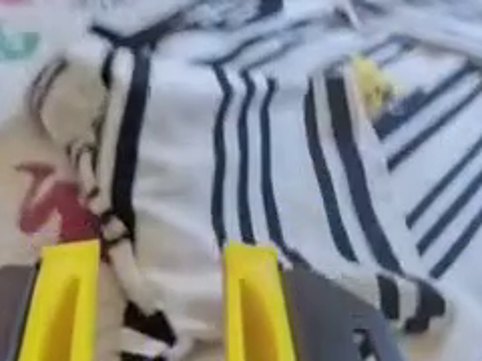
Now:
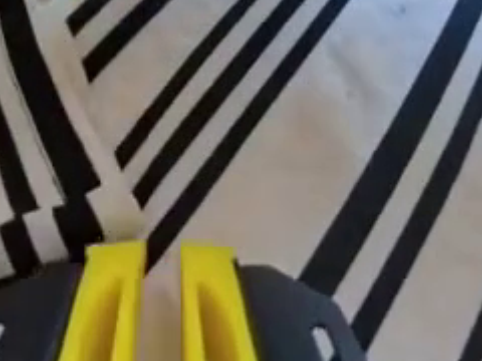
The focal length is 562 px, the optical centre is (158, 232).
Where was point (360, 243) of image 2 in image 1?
out of view
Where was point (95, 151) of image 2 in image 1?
[392, 224]
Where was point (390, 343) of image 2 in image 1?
out of view
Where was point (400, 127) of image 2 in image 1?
out of view
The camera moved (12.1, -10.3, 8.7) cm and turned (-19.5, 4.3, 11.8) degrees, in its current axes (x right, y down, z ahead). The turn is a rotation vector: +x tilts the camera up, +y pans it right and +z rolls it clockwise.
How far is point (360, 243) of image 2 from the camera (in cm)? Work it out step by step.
Match in image 1: out of view, so can't triangulate
Depth by eye ≈ 18.7 cm
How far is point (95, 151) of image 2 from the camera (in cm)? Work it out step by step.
Match in image 1: (392, 224)
Lens distortion: too large to triangulate
Depth by eye ≈ 20.6 cm
